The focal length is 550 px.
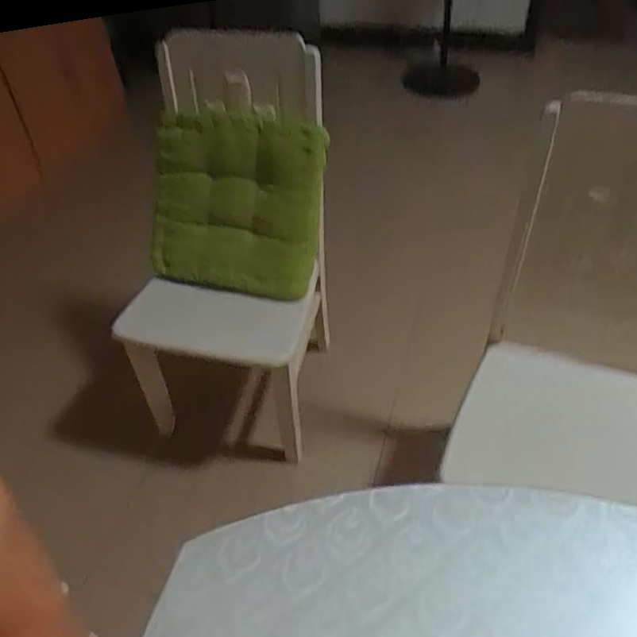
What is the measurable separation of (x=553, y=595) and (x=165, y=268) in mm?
1122

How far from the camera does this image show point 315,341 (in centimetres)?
183.1

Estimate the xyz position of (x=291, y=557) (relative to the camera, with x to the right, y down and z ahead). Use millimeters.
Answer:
(-28, 247, 571)

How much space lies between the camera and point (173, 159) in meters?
1.28

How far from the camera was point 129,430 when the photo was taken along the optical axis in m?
1.75

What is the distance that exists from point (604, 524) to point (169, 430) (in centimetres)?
117.1

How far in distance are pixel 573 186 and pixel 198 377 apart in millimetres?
927

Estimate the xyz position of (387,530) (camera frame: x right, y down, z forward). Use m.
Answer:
(0.073, 0.223, 0.577)

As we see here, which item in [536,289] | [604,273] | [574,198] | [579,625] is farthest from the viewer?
[536,289]

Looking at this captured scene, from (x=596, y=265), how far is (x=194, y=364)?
0.92 m

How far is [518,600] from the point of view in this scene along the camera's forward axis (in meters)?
0.53

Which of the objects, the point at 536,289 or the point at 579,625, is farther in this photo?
the point at 536,289

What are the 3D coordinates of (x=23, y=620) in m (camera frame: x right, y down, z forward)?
(-0.167, 0.172, 0.313)

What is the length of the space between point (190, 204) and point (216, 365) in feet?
1.26

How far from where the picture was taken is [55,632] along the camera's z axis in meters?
0.33

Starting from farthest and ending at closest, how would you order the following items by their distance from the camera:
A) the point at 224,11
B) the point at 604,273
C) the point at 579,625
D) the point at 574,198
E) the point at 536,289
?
the point at 536,289 > the point at 604,273 > the point at 574,198 > the point at 224,11 > the point at 579,625

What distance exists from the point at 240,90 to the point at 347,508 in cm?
92.4

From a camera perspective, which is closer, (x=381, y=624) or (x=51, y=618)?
(x=51, y=618)

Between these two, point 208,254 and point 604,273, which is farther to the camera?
point 208,254

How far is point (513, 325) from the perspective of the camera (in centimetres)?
133.1

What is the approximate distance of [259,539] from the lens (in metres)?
0.58

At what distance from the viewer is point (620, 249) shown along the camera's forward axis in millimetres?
1038

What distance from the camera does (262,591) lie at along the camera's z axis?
54.9 cm
